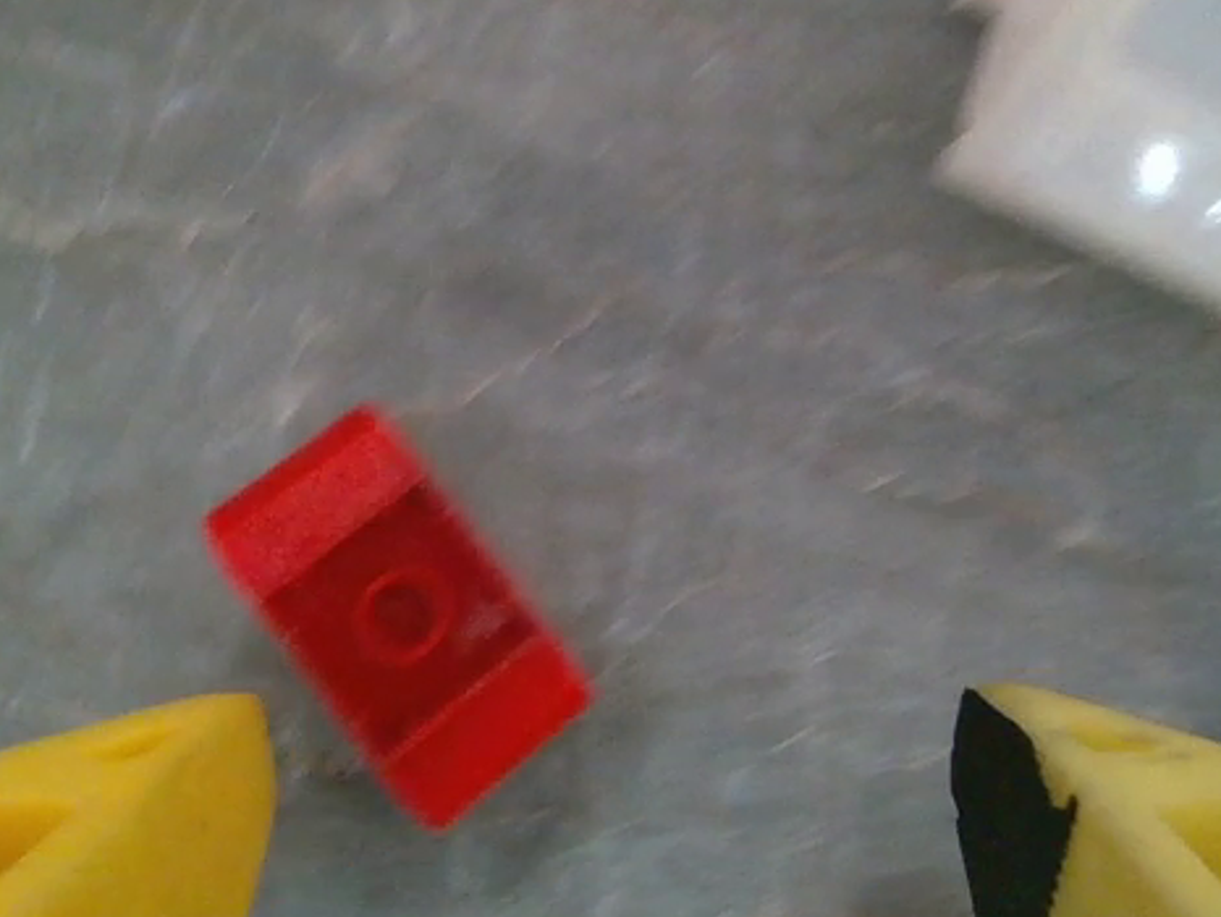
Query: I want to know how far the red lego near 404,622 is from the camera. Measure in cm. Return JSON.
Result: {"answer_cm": 15}
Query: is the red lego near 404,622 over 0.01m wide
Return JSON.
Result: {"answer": true}
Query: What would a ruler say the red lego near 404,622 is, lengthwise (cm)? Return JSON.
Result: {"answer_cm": 6}
